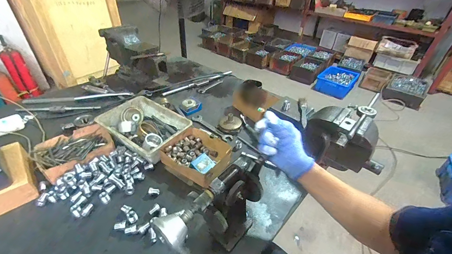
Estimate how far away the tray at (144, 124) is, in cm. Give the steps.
Edges: (95, 117), (160, 160)
Actual size: about 23.7 cm
Apparent size = sqrt((160 - 95)^2 + (160 - 117)^2) = 78 px
Focal length: about 220 px
Distance = focal length * actual size / apparent size = 220 * 23.7 / 78 = 66.8 cm
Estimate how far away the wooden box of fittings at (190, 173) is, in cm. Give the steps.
Edges: (171, 139), (221, 173)
Actual size: about 17.0 cm
Apparent size = sqrt((221 - 171)^2 + (173 - 139)^2) = 60 px
Distance = focal length * actual size / apparent size = 220 * 17.0 / 60 = 62.3 cm
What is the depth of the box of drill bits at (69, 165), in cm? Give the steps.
Edges: (39, 168), (108, 131)
Actual size: about 21.5 cm
Apparent size = sqrt((108 - 39)^2 + (168 - 131)^2) = 78 px
Distance = focal length * actual size / apparent size = 220 * 21.5 / 78 = 60.6 cm
